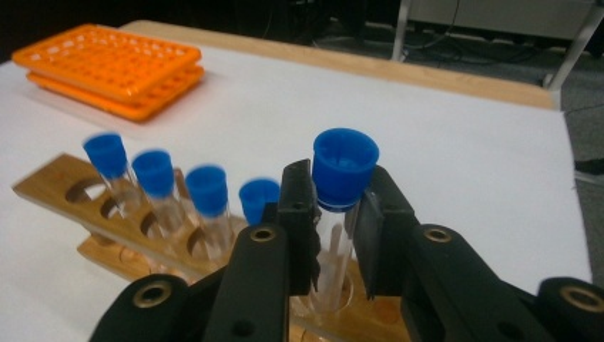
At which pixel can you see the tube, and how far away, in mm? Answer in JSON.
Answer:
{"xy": [341, 207], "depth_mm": 74}

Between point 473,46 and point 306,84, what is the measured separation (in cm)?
184.6

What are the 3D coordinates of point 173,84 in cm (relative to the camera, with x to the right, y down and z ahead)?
(-16.1, -10.9, 38.8)

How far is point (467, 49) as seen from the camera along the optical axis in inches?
70.87

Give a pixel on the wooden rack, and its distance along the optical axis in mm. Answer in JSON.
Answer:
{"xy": [70, 188], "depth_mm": 182}

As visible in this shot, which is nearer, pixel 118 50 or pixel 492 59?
pixel 118 50

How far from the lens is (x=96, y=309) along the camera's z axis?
0.710 feet

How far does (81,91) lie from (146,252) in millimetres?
339

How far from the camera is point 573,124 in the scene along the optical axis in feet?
4.236

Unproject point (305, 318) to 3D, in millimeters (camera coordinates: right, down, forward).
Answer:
(2, 51, 106)

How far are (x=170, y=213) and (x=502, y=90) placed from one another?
17.92 inches

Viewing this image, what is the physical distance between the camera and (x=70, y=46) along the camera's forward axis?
43.8 cm

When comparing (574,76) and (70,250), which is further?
(574,76)

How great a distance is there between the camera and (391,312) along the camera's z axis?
10.9 cm

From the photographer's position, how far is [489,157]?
0.304 metres

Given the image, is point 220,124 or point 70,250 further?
point 220,124

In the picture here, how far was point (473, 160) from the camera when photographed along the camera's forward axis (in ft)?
0.993

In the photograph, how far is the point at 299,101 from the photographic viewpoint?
1.275ft

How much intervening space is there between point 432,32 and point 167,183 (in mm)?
2189
